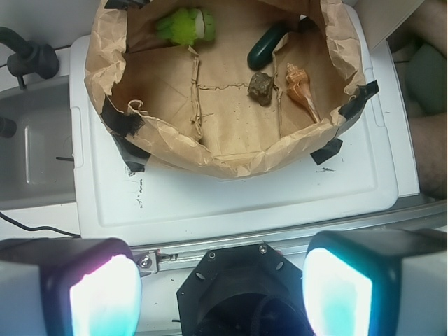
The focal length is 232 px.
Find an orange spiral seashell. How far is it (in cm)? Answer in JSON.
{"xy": [301, 90], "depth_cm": 27.8}
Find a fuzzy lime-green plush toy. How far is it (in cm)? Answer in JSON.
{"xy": [185, 25], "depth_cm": 26.7}
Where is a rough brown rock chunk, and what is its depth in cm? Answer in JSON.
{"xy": [261, 87], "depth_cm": 27.3}
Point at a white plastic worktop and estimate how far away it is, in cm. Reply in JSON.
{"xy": [230, 193], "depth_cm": 29.0}
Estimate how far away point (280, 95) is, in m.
0.29
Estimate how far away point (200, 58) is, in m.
0.30
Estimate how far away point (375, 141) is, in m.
0.29
